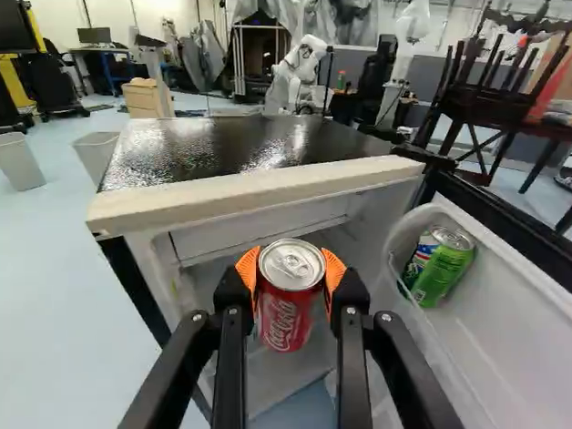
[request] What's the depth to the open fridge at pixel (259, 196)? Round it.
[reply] 24 cm
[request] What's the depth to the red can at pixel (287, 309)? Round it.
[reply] 17 cm
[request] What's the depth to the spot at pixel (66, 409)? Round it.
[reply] 65 cm
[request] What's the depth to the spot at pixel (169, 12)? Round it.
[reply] 607 cm
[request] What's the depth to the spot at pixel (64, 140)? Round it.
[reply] 272 cm
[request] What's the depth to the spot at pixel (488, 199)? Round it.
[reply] 26 cm
